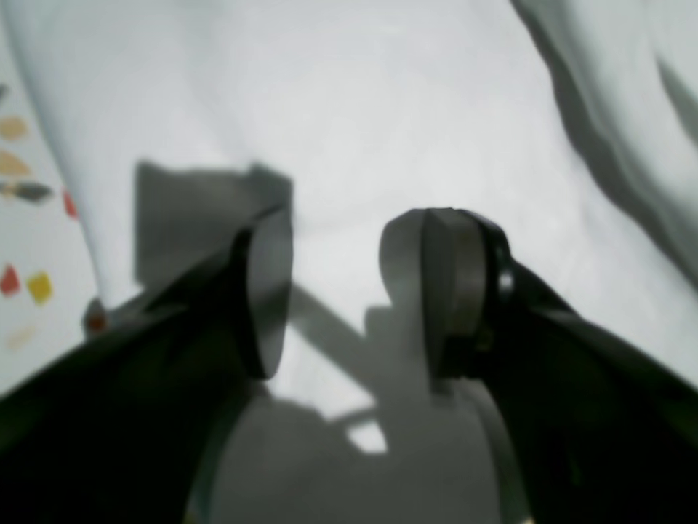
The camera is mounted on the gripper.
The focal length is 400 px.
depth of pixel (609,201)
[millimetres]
121 mm from the camera.
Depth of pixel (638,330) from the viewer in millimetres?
Pixel (638,330) sits about 117 mm away.
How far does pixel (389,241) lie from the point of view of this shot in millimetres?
It's about 121 mm away.
